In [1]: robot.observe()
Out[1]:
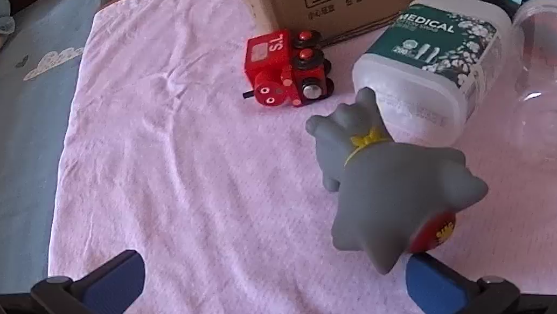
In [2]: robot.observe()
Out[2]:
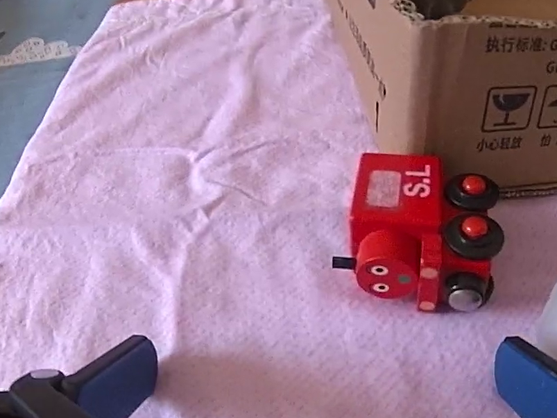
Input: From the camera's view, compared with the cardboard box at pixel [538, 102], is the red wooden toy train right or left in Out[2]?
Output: left
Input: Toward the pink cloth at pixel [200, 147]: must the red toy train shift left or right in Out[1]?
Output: left
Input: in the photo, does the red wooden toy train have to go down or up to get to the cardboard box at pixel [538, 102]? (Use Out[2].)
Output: up
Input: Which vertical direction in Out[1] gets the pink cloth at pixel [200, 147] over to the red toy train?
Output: up
